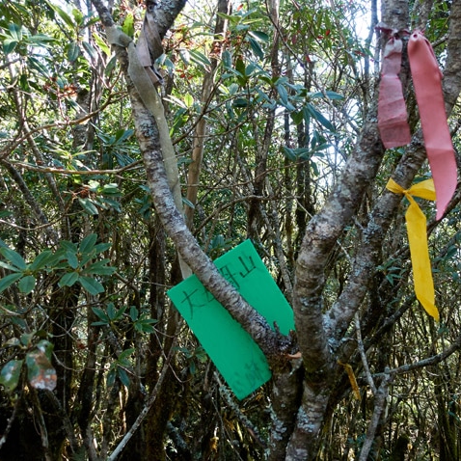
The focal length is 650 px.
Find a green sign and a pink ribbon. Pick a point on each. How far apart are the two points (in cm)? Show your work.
Green sign: pixel (225, 327), depth: about 117.5 cm
Pink ribbon: pixel (426, 112), depth: about 96.0 cm
Offset across the image: about 47.8 cm
Depth offset = 117.5 - 96.0 = 21.5 cm
Distance = sqrt(offset across the image^2 + depth offset^2) = sqrt(47.8^2 + 21.5^2) = 52.4 cm
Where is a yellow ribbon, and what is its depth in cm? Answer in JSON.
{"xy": [419, 242], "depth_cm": 101.9}
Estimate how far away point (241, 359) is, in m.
1.181
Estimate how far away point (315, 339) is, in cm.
108.1
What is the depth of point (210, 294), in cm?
116.2
